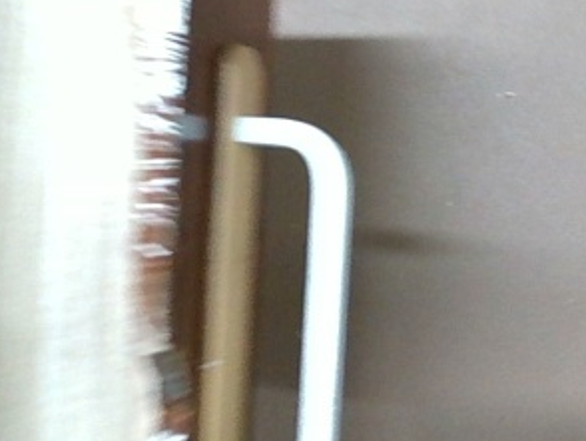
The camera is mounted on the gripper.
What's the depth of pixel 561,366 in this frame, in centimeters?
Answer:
Close to 32.7 cm.
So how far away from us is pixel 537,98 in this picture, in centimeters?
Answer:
32.9 cm, roughly.
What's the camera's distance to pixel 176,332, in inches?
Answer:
7.7 in from the camera.
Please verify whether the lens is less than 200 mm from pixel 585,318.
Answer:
no
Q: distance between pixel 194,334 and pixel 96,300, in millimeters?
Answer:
Close to 60 mm.
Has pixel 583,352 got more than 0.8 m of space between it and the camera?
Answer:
no
